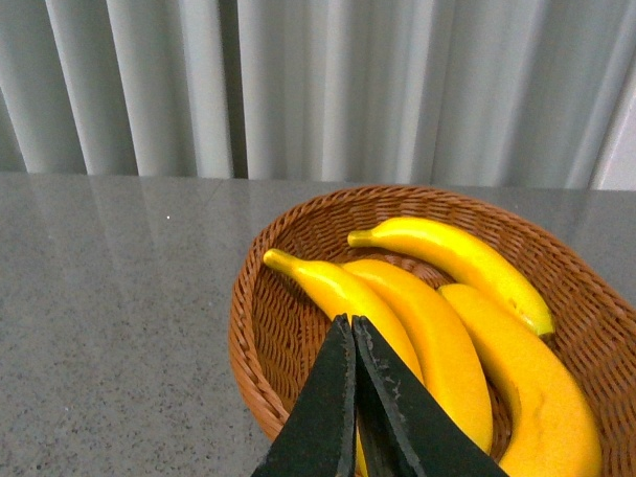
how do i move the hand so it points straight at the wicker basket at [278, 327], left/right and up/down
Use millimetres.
26 left / 145 down
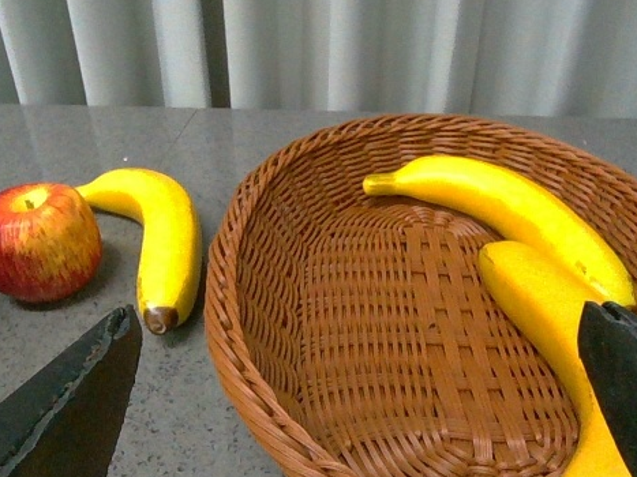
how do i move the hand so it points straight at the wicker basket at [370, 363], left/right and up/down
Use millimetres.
28 right / 148 down
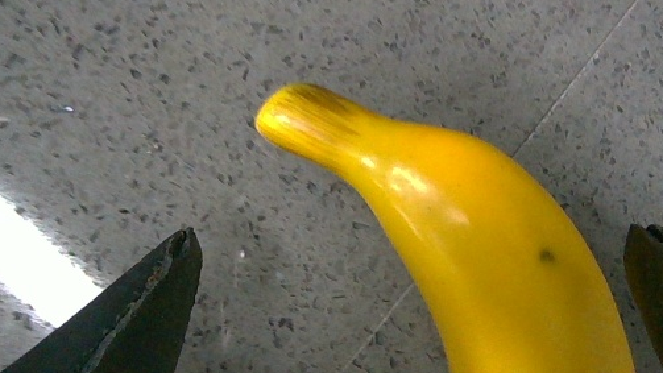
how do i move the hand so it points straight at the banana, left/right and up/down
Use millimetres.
23 right / 11 down
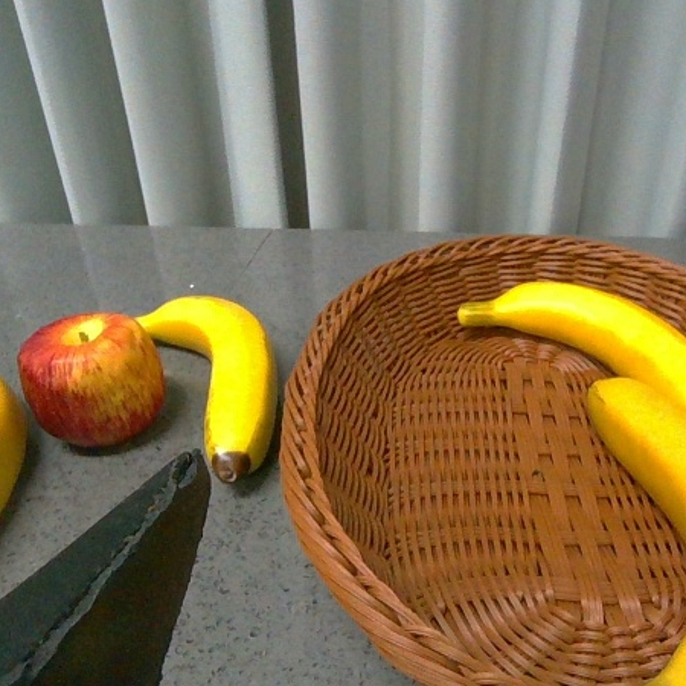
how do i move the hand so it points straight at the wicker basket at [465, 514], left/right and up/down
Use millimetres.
28 right / 147 down
